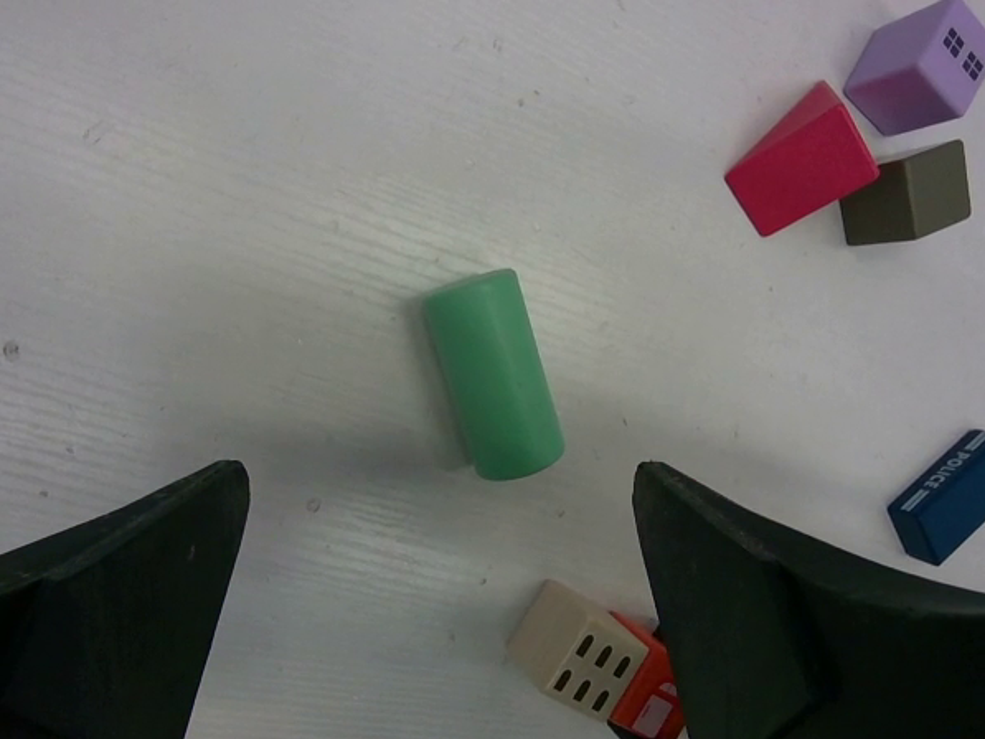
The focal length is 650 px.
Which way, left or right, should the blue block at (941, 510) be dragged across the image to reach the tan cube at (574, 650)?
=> Left
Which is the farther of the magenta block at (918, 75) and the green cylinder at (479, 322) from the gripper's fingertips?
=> The magenta block
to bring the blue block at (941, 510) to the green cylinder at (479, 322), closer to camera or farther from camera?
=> Closer
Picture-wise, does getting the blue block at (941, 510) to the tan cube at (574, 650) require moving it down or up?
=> Down
